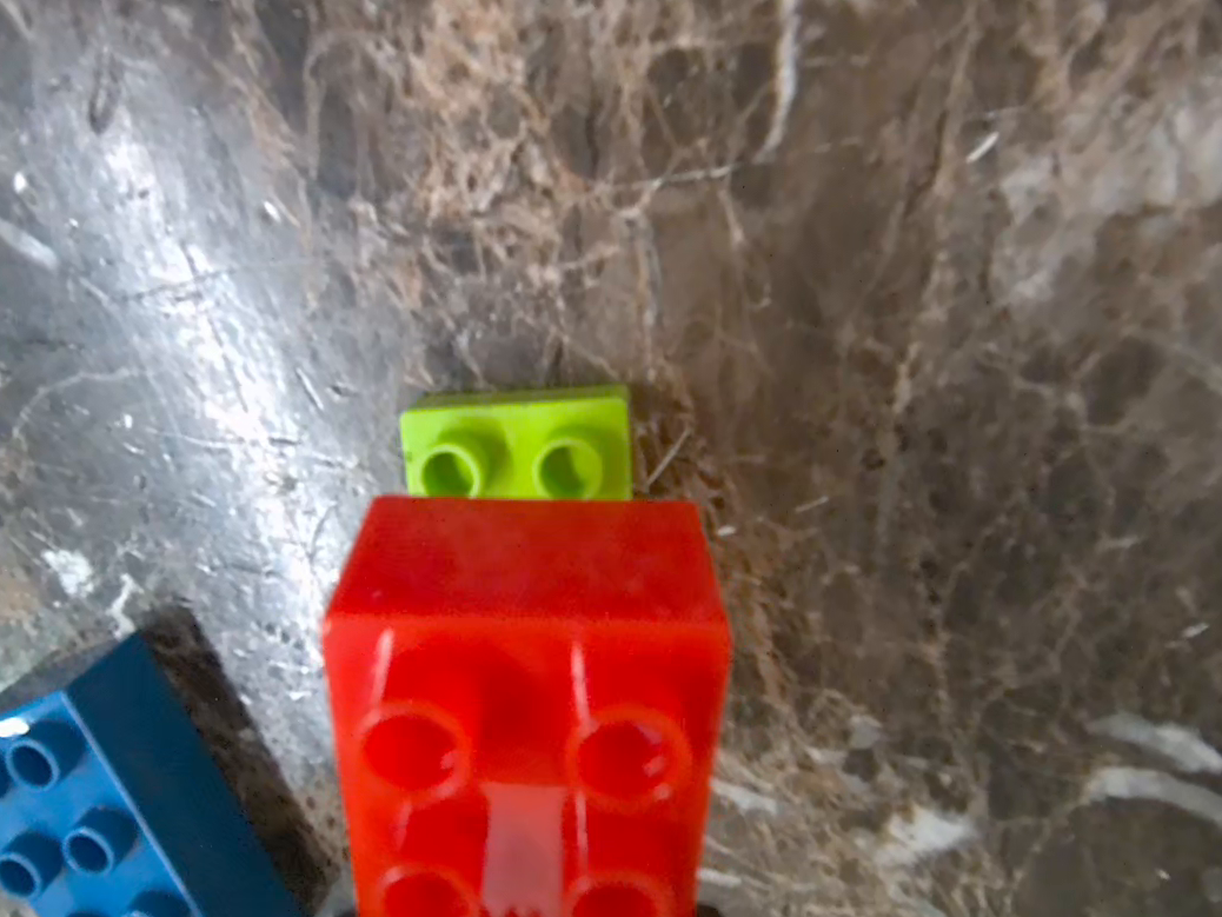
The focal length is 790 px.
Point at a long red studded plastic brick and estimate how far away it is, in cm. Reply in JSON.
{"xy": [525, 629], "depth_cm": 6.2}
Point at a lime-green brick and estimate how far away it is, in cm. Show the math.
Position in the image: (525, 442)
Edges: (405, 455), (630, 441)
Apparent span = √((630 - 405)² + (455 - 441)²) = 225 px
Real span ≈ 3.1 cm
Distance from the camera = focal length · real span / apparent span = 790 · 3.1 / 225 = 10.9 cm
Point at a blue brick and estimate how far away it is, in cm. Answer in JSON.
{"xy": [94, 795], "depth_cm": 12.9}
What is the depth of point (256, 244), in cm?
11.6
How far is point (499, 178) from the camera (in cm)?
10.8
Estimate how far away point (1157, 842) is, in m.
0.121
